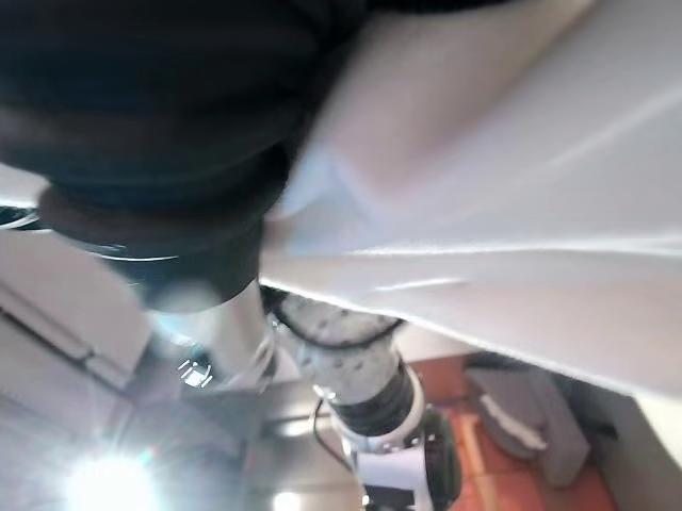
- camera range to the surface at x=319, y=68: 2.5 in
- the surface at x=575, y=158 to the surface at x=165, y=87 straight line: 2.8 in
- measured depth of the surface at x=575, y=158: 2.5 in
